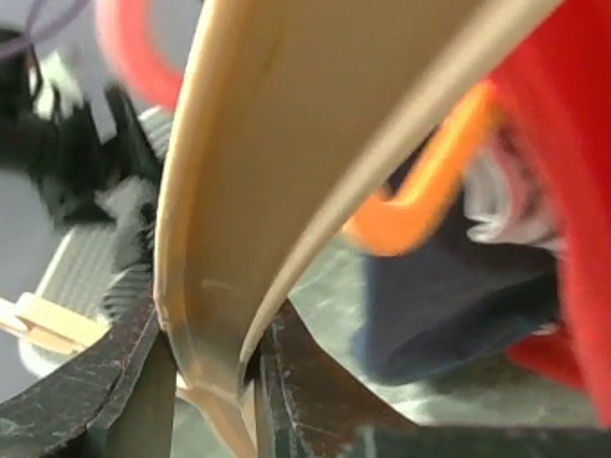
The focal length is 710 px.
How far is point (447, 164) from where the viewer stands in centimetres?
17.7

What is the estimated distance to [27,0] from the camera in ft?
2.468

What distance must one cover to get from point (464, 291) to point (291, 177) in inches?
13.52

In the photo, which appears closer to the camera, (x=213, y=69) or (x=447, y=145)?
(x=213, y=69)

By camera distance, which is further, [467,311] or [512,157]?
[467,311]

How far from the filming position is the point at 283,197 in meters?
0.091

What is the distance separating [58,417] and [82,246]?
77.2 centimetres

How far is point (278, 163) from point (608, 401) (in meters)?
0.253

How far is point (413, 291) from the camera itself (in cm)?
39.3

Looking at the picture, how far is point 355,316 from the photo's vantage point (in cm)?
64.8

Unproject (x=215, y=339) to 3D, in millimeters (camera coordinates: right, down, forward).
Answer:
(-16, 20, 125)

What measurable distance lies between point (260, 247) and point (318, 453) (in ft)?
0.138

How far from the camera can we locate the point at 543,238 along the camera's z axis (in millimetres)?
336

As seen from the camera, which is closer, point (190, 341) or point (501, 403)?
point (190, 341)

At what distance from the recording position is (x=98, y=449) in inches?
2.95

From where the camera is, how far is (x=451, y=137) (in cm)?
17.8

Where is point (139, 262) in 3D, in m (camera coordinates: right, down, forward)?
(-0.183, 0.037, 0.768)

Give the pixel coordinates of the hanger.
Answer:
(372, 54)
